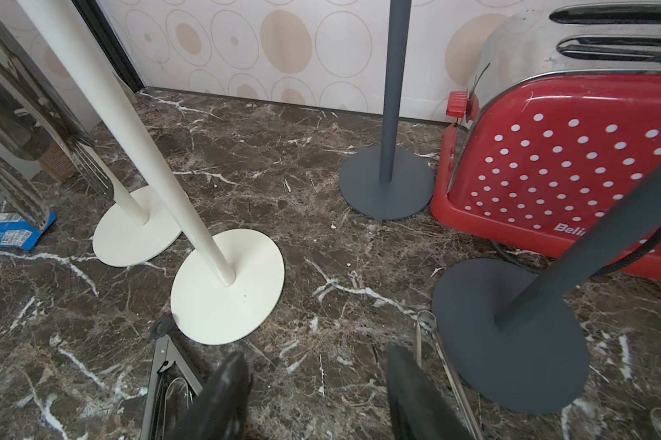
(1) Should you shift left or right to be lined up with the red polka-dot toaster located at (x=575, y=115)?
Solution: right
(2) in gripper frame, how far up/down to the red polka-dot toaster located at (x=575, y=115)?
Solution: Up by 0.046 meters.
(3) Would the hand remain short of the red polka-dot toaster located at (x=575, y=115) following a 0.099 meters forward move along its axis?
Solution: Yes.
